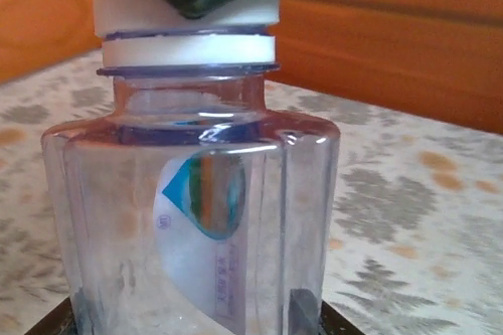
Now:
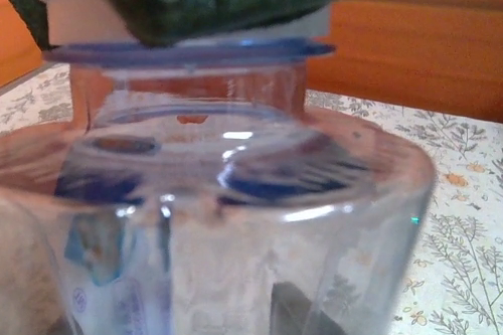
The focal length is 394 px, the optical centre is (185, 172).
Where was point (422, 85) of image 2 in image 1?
[451, 97]
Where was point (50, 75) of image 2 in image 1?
[84, 63]
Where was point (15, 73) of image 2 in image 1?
[48, 59]
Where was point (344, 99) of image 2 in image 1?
[372, 104]
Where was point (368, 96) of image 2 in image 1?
[395, 106]
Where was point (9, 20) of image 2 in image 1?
[49, 6]
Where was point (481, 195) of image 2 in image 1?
out of view
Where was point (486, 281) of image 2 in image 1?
out of view
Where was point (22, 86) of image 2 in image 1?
[55, 69]
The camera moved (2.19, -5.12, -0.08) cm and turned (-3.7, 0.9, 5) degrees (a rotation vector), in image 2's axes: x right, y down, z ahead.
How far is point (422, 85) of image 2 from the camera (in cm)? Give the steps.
Match in image 1: (451, 97)
Lens distortion: small
With the camera's turn undone = (451, 97) rotated by (3.7, -0.9, -5) degrees = (438, 48)
Parallax in y = 48 − 85 = -37 px
Pixels from centre = 48 − 172 = -124 px
Depth = (focal length × move down − pixels from centre × move ahead) / parallax = (394 × (-5.12) − (-124) × (-0.08)) / (-37) = (-2017.28 − 9.92) / (-37) = -2027.2 / (-37) = 54.8 cm
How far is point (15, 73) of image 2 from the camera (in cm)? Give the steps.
Match in image 1: (48, 59)
Lens distortion: small
With the camera's turn undone = (48, 59) rotated by (3.7, -0.9, -5) degrees = (27, 43)
Parallax in y = 43 − 73 = -30 px
Pixels from centre = 43 − 172 = -129 px
Depth = (focal length × move down − pixels from centre × move ahead) / parallax = (394 × (-5.12) − (-129) × (-0.08)) / (-30) = (-2017.28 − 10.32) / (-30) = -2027.6 / (-30) = 67.6 cm
